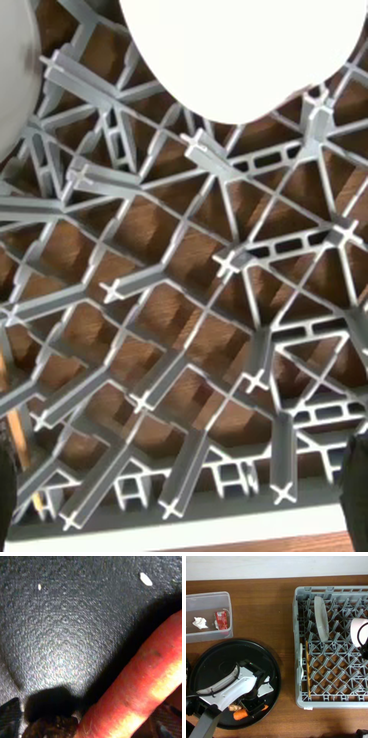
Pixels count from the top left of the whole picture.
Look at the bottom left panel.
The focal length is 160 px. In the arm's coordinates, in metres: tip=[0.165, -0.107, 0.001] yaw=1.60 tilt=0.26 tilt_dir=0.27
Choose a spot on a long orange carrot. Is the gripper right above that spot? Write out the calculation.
Long orange carrot: at (153, 672)
Where the gripper would land: (84, 688)
Gap right in the picture ≈ 0.029 m
Gap up in the picture ≈ 0.033 m
Picture right, in the arm's axes = (cos(yaw), sin(yaw)) = (cos(1.60), sin(1.60)) = (-0.029, 1.000)
Picture up, in the arm's axes = (-sin(yaw), cos(yaw)) = (-1.000, -0.029)
Move = gap right × picture right + gap up × picture up = 0.029 × (-0.029, 1.000) + 0.033 × (-1.000, -0.029) = (-0.034, 0.028) m
New position = tip + move = (0.165, -0.107) + (-0.034, 0.028) = (0.131, -0.079) m
Distance to move = √((-0.034)² + 0.028²) = 0.044 m
Lined up (within 0.02 m)? 0.044 ≥ 0.02, so no
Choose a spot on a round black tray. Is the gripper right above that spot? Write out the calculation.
Round black tray: at (26, 632)
Where the gripper would land: (84, 688)
Gap right in the picture ≈ -0.026 m
Gap up in the picture ≈ 0.045 m
Picture right, in the arm's axes = (cos(yaw), sin(yaw)) = (cos(1.60), sin(1.60)) = (-0.029, 1.000)
Picture up, in the arm's axes = (-sin(yaw), cos(yaw)) = (-1.000, -0.029)
Move = gap right × picture right + gap up × picture up = -0.026 × (-0.029, 1.000) + 0.045 × (-1.000, -0.029) = (-0.044, -0.027) m
New position = tip + move = (0.165, -0.107) + (-0.044, -0.027) = (0.121, -0.134) m
Distance to move = √((-0.044)² + (-0.027)²) = 0.052 m
Lined up (within 0.02 m)? 0.052 ≥ 0.02, so no
